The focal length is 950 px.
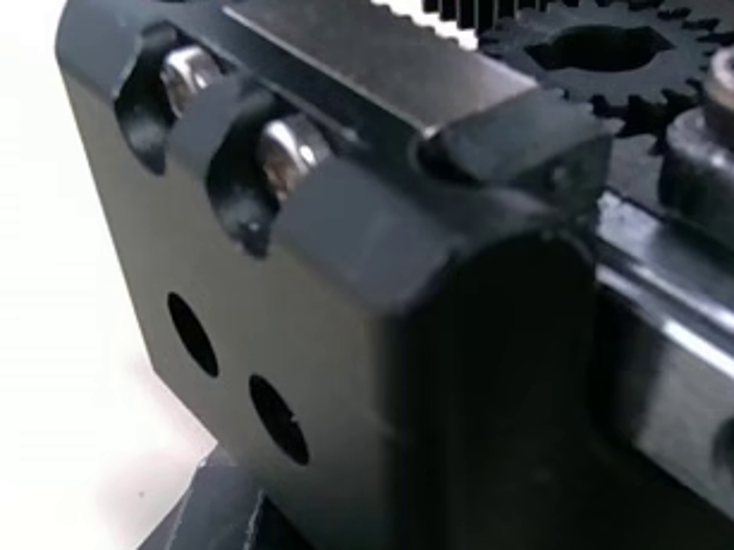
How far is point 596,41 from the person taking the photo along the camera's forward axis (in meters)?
0.064

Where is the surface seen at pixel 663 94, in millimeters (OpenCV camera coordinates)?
(18, -11, 56)

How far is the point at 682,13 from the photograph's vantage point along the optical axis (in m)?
0.064

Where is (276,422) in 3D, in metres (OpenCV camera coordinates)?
(-0.005, 0.009, 0.056)

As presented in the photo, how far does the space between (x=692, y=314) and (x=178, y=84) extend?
3.2 cm

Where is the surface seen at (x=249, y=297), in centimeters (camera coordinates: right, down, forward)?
(-0.6, 0.1, 5.3)

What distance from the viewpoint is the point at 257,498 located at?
70mm

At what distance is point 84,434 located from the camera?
0.117 metres

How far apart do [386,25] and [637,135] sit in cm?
1.6

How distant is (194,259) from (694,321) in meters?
0.029

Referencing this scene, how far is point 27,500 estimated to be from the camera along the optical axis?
0.110 m

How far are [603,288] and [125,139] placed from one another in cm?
2.9

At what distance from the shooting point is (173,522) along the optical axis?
0.069 meters

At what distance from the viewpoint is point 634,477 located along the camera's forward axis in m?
0.051

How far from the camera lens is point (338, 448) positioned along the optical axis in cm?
5.1

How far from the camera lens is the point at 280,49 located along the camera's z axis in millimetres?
56
